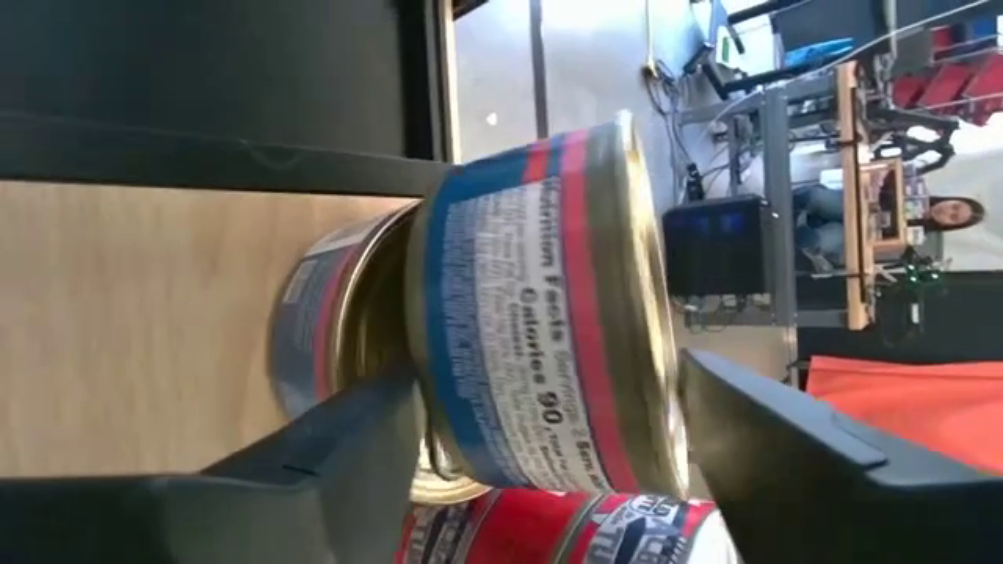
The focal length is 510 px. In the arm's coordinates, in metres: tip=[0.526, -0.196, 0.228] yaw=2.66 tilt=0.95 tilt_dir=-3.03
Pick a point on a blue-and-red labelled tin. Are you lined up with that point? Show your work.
Blue-and-red labelled tin: pixel (541, 315)
Where the gripper would land, going straight down: (557, 369)
Error right in the image ≈ -0.015 m
Error up in the image ≈ 0.010 m
Image right, in the arm's axes = (cos(yaw), sin(yaw)) = (cos(2.66), sin(2.66)) = (-0.886, 0.463)
Image up, in the arm's axes = (-sin(yaw), cos(yaw)) = (-0.463, -0.886)
Move = error right × image right + error up × image up = -0.015 × (-0.886, 0.463) + 0.010 × (-0.463, -0.886) = (0.009, -0.016) m
New position = tip + move = (0.526, -0.196) + (0.009, -0.016) = (0.535, -0.212) m
Distance to move = √(0.009² + (-0.016)²) = 0.018 m
Lined up (within 0.02 m)? 0.018 < 0.02, so yes
